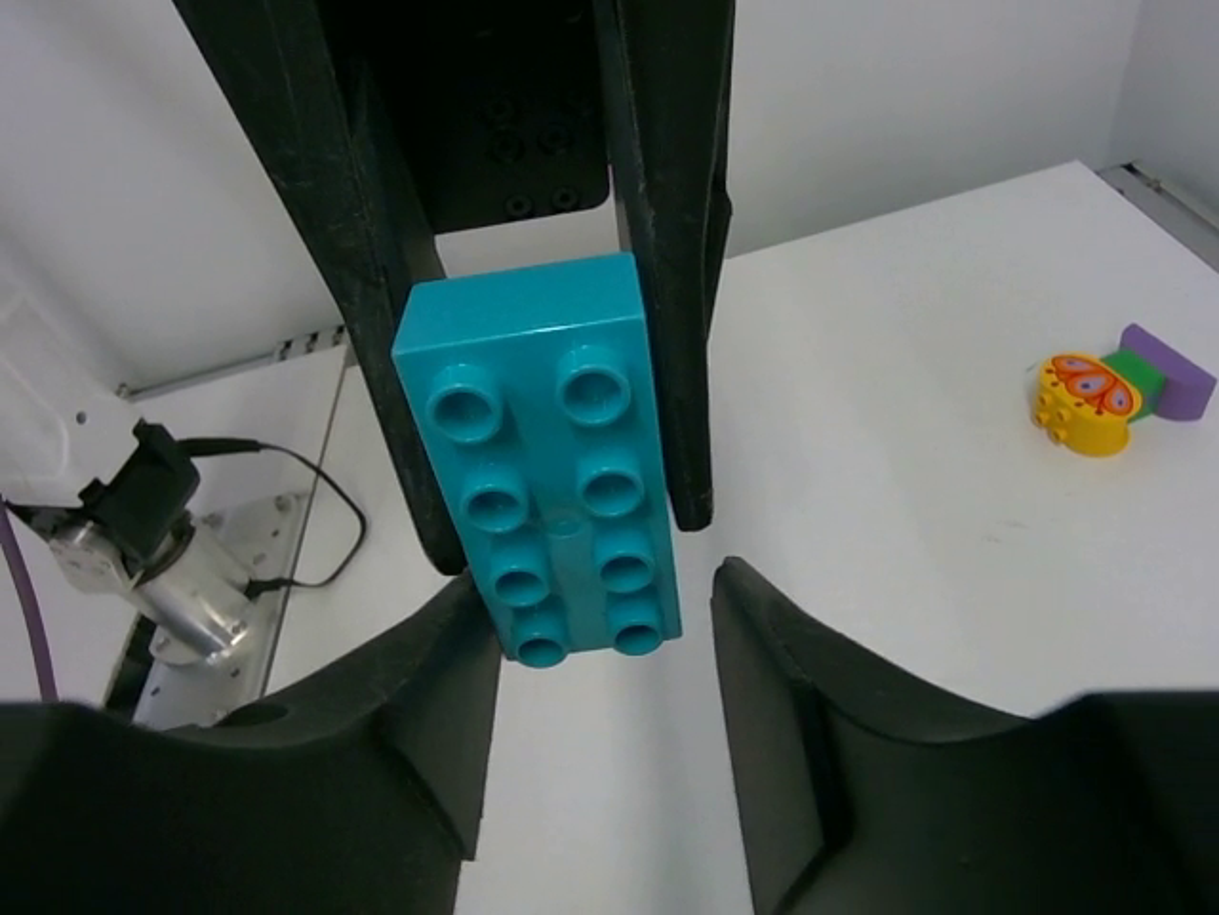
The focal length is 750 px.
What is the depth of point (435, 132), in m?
0.140
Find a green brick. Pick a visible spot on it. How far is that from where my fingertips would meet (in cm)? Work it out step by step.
Where the fingertips would meet: at (608, 580), depth ≈ 14.9 cm
Green brick: at (1132, 366), depth ≈ 44.3 cm
Forward = object depth − fingertip depth = 44.3 − 14.9 = 29.4 cm
Right of the fingertips ≈ 30.9 cm
Down from the fingertips ≈ -8.0 cm
Straight-line distance = √(forward² + right² + down²) = √(29.4² + 30.9² + (-8.0)²) = 43.4 cm
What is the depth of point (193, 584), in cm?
48.2
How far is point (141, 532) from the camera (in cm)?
42.8
